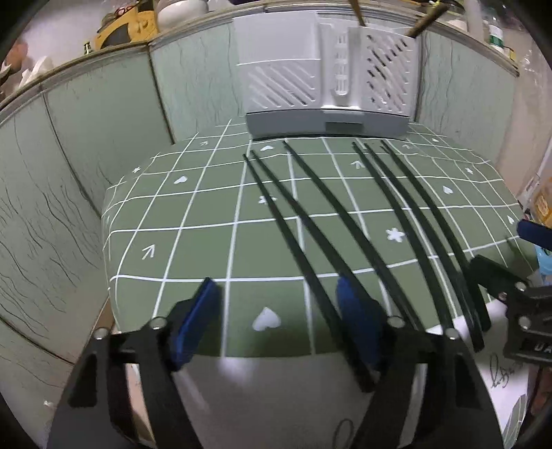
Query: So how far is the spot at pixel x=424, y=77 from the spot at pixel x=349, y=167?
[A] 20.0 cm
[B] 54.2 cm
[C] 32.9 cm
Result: B
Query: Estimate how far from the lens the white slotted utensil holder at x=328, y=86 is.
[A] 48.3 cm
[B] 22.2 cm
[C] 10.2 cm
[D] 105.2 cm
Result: B
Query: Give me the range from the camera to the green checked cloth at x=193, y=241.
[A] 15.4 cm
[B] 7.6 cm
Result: A
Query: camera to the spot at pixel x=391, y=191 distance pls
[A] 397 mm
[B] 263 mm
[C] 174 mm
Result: C
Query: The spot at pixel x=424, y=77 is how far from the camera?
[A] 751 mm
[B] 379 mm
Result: B
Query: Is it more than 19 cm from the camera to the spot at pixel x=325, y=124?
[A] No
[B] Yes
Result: B
